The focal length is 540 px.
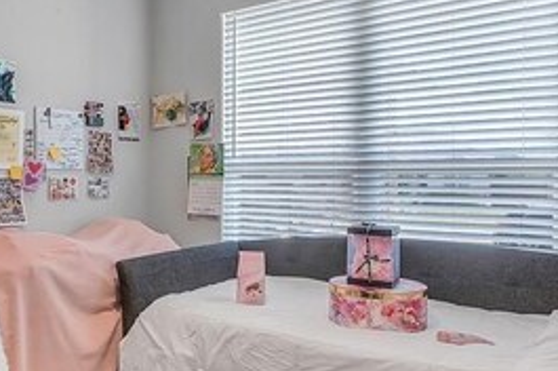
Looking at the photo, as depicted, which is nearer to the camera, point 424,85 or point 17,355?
point 17,355

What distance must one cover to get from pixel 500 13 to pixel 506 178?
0.71m

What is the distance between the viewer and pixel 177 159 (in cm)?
334

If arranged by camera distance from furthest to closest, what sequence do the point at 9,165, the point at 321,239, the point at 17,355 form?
the point at 321,239 > the point at 9,165 > the point at 17,355

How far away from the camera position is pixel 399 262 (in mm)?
2497

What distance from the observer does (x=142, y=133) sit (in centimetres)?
337

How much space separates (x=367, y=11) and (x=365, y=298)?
1.49m

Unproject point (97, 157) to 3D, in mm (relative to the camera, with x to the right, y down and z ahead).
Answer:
(-1090, -170, 3013)

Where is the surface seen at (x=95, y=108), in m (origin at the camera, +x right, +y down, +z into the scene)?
(-1.10, -0.46, 3.00)

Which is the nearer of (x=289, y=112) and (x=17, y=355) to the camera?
(x=17, y=355)

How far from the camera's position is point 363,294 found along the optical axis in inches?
83.2

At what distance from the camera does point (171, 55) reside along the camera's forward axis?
3.38 m

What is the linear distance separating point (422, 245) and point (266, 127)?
1034 mm

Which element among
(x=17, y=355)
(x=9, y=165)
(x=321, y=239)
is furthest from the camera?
(x=321, y=239)

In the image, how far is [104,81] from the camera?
3.08m

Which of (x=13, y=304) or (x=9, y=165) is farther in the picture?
(x=9, y=165)

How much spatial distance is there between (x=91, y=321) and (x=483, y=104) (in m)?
1.95

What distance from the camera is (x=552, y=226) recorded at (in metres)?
2.51

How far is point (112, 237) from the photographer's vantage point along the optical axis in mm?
2743

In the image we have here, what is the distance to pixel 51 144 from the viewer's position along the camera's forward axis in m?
2.72

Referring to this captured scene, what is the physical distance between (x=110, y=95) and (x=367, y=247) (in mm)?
1812

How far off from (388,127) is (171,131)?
4.38 feet

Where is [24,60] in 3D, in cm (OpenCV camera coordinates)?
(-134, -66, 257)
